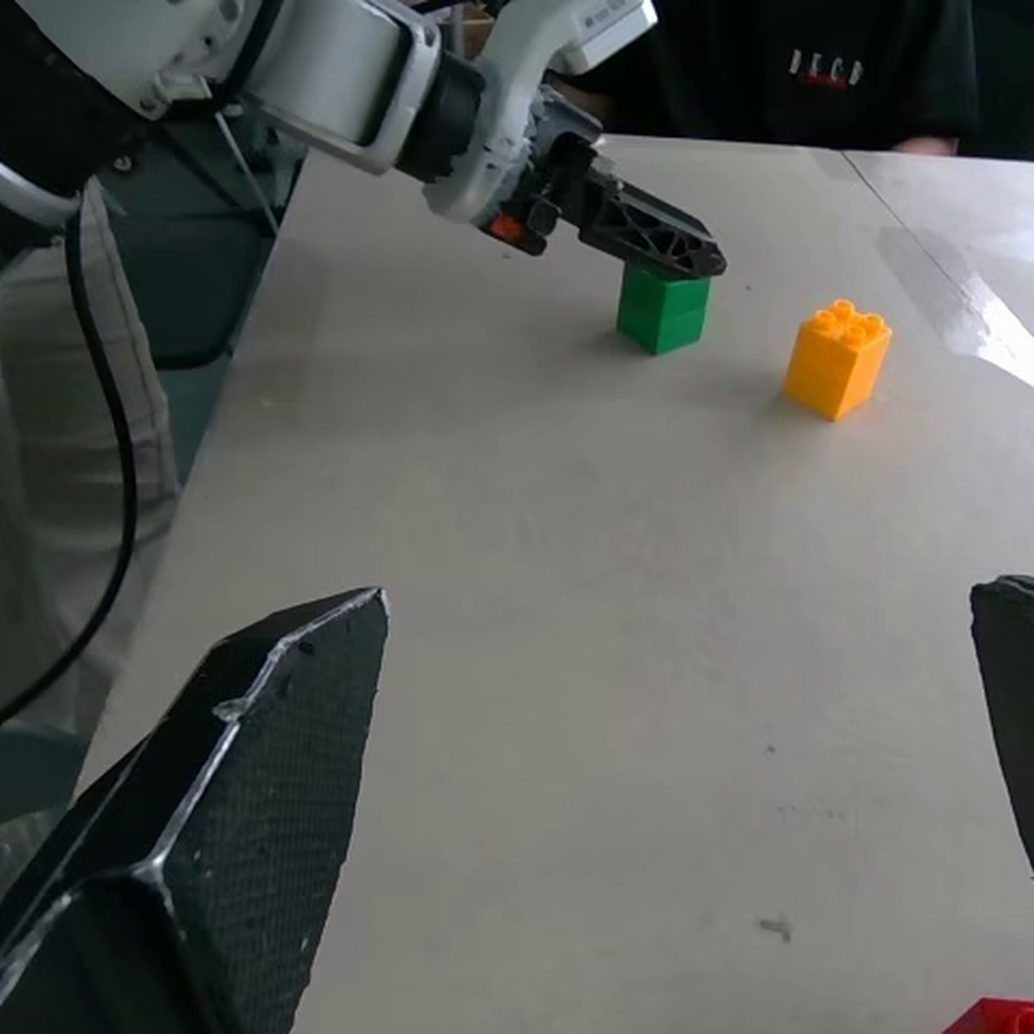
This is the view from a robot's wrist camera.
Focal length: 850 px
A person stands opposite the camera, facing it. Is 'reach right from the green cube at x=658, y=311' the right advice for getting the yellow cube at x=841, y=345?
no
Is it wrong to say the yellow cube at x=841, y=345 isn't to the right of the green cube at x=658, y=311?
yes
